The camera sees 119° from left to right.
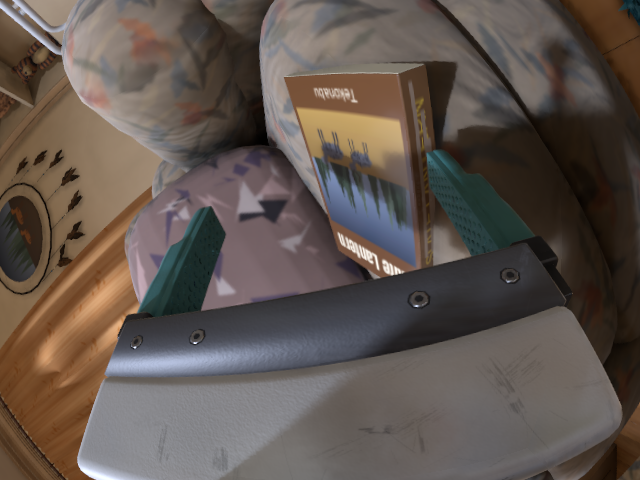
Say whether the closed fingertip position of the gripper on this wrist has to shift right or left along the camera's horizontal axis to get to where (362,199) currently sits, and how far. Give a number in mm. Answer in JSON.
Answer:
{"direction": "right", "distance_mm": 31}

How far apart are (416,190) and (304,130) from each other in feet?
0.348

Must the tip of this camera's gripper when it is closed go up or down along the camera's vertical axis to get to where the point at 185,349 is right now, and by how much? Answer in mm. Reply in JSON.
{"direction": "down", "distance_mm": 48}

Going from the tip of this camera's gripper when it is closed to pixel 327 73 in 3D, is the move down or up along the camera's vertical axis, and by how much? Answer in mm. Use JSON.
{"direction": "up", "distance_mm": 78}

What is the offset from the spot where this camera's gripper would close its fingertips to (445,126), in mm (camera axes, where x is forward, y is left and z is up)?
(22, -79, 48)

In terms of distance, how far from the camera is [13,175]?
1.209 metres

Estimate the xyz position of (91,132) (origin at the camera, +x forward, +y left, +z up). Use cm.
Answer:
(129.2, 125.3, 59.0)

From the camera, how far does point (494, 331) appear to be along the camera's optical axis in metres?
0.048

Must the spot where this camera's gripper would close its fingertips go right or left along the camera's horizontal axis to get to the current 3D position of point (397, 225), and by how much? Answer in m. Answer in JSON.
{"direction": "right", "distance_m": 0.053}

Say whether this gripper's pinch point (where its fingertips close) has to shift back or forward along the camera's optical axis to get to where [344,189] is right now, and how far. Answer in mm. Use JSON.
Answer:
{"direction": "forward", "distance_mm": 83}

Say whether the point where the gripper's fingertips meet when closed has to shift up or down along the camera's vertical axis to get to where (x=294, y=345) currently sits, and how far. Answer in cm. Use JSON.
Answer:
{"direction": "down", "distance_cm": 4.4}

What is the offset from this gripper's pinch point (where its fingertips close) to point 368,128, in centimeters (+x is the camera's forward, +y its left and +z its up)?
(1.9, -2.9, 4.2)

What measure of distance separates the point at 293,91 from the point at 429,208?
127 millimetres

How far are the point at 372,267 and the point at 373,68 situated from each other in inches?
6.80

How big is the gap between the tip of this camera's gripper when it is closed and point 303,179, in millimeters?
234

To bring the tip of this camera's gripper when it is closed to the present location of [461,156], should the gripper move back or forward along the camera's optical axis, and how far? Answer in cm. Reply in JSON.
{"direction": "forward", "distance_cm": 2.2}

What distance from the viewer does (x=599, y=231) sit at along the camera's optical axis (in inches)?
8.44

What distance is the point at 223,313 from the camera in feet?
0.230

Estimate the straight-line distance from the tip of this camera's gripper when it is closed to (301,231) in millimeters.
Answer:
221

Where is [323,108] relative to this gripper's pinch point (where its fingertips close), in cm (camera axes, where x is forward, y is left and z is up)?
(4.1, -0.3, 6.5)
